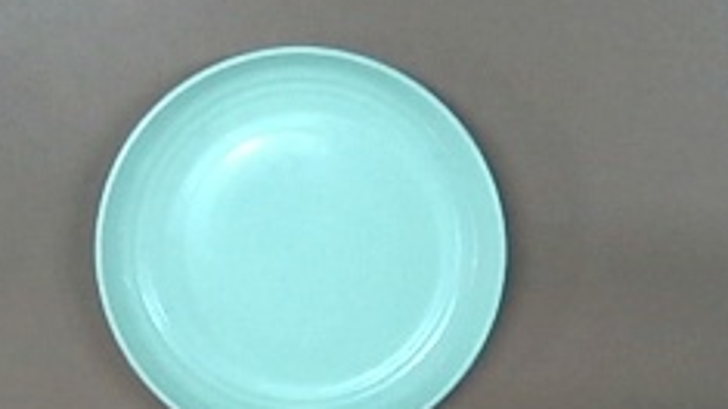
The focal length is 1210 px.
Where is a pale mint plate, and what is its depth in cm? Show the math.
Pixel: (298, 224)
Edge pixels: (97, 250), (503, 250)
Span in pixels = 503 - 97 = 406 px
Actual span ≈ 19.8 cm
Distance = focal length × actual span / span in pixels = 1210 × 19.8 / 406 = 59.0 cm
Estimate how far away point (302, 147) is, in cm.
59.4
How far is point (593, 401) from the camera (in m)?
0.61
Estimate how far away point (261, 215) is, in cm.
60.2
